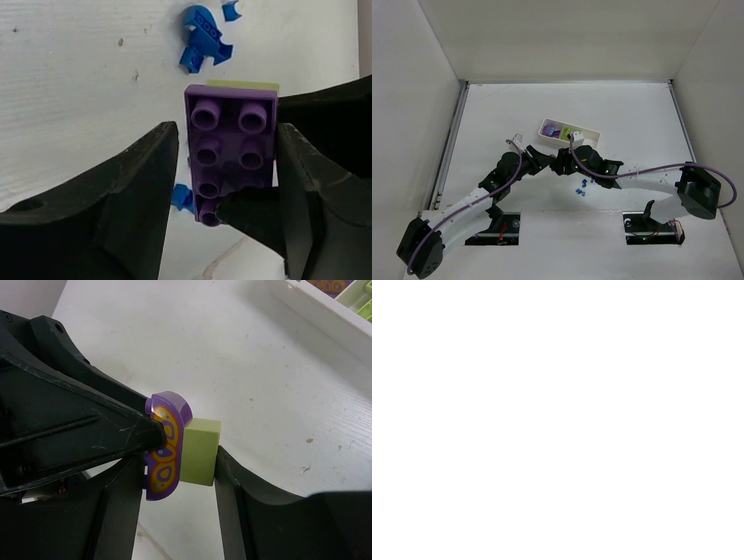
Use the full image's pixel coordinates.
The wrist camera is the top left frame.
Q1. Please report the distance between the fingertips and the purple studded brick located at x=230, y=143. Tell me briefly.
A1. The purple studded brick located at x=230, y=143 lies roughly 0.5 cm from the fingertips.

